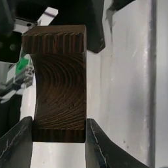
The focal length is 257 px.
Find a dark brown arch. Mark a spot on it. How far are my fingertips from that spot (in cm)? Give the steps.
Where the fingertips would meet: pixel (59, 124), depth ≈ 14.9 cm
Dark brown arch: pixel (60, 84), depth ≈ 14.9 cm
Ahead = object depth − fingertip depth = 14.9 − 14.9 = 0.0 cm
Right of the fingertips ≈ 0.1 cm
Down from the fingertips ≈ -2.3 cm
Straight-line distance = √(ahead² + right² + down²) = √(0.0² + 0.1² + (-2.3)²) = 2.3 cm
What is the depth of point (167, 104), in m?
0.333
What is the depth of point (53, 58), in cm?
14.4
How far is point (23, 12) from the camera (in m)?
0.285
